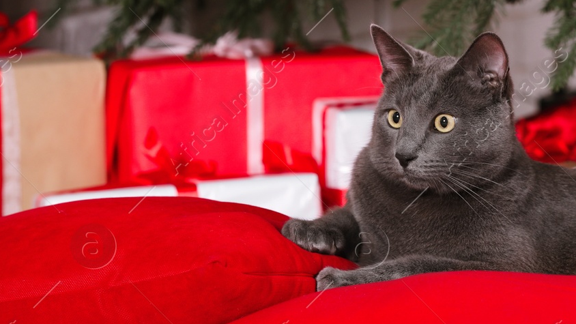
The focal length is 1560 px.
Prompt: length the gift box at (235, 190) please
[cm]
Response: 23.3 centimetres

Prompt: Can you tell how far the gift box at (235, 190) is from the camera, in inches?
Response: 50.5 inches

